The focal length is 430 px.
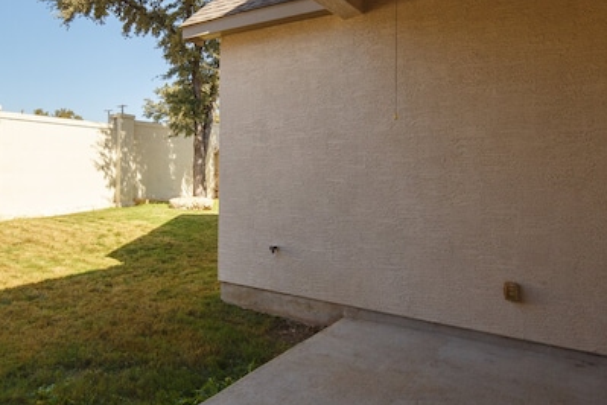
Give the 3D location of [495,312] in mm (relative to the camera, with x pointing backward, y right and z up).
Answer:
(-4154, 1596, -931)

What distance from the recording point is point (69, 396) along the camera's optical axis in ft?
9.64

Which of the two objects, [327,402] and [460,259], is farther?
[460,259]

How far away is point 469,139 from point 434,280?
133 centimetres

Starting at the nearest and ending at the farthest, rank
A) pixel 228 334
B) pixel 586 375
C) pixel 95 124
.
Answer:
pixel 586 375, pixel 228 334, pixel 95 124

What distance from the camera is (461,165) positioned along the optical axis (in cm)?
419

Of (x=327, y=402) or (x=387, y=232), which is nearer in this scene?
(x=327, y=402)

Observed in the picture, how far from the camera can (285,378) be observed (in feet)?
10.9

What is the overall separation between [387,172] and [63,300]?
4.16 metres

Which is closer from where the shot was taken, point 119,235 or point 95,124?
point 119,235

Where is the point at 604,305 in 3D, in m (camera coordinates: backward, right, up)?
(-3.81, 2.23, -0.76)

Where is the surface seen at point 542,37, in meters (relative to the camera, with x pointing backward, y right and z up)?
(-3.88, 1.91, 1.37)

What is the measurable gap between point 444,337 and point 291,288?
161 centimetres

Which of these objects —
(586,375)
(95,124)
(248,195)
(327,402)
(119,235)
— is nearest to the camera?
(327,402)

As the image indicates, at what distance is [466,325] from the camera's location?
14.0 feet

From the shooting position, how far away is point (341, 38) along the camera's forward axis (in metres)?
4.61

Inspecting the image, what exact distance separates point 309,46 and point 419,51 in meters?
1.17

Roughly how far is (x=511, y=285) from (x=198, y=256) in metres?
5.22

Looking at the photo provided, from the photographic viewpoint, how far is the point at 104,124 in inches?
527

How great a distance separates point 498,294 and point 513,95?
5.60 feet

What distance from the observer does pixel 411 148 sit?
4.37m

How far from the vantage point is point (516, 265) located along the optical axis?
406 centimetres

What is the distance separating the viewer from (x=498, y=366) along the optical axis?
12.2 feet
